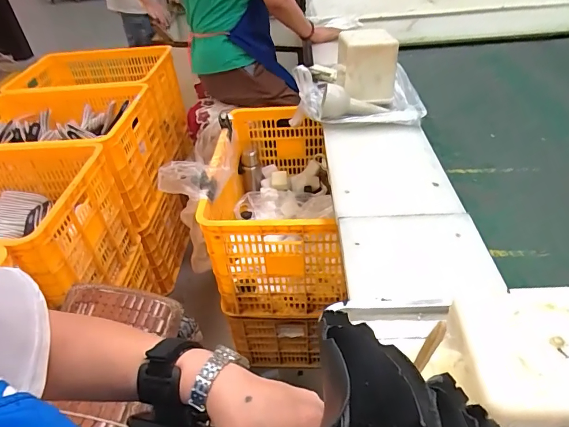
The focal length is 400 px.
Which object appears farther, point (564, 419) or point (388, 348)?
point (564, 419)

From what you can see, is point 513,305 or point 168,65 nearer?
point 513,305

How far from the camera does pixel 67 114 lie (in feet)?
4.856

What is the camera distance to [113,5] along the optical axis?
2064 mm

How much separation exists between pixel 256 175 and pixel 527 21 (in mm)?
1259

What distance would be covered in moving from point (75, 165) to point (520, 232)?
115.6cm

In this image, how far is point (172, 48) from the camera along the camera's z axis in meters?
1.770

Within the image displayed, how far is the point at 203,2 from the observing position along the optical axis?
1428mm

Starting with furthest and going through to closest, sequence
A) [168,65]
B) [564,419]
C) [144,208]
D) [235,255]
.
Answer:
1. [168,65]
2. [144,208]
3. [235,255]
4. [564,419]

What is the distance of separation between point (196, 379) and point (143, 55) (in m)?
1.706

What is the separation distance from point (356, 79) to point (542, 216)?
541 mm

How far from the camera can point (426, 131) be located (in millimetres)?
1054

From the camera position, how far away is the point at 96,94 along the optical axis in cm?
142.8

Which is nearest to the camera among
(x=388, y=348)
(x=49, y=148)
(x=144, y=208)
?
(x=388, y=348)

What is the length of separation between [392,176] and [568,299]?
49.4 cm

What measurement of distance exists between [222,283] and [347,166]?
481 millimetres

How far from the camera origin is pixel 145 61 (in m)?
1.715

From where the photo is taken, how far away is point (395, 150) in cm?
92.8

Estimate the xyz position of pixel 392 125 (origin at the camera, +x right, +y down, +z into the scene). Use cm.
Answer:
(27.6, -22.5, 102.9)

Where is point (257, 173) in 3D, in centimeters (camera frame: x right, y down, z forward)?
(-9.9, -14.3, 144.7)

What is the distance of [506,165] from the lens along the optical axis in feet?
3.151

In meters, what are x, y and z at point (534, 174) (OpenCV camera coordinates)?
(0.565, -0.088, 0.920)

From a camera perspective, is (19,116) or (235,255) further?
(19,116)
